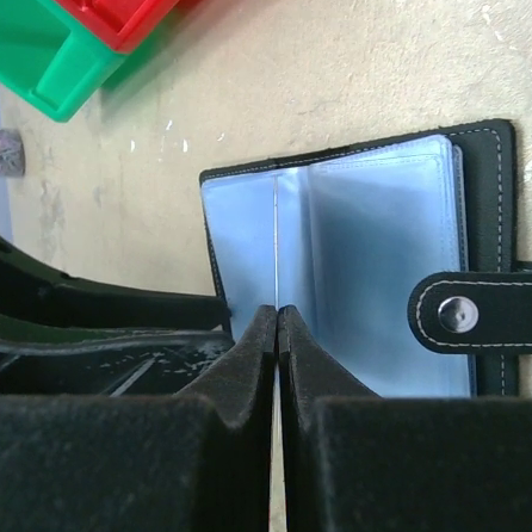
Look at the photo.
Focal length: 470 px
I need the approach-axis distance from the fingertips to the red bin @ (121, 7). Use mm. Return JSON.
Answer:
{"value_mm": 152}
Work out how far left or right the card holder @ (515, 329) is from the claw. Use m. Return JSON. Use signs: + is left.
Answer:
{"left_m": -0.061}
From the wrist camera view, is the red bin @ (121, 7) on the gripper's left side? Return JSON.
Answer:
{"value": true}
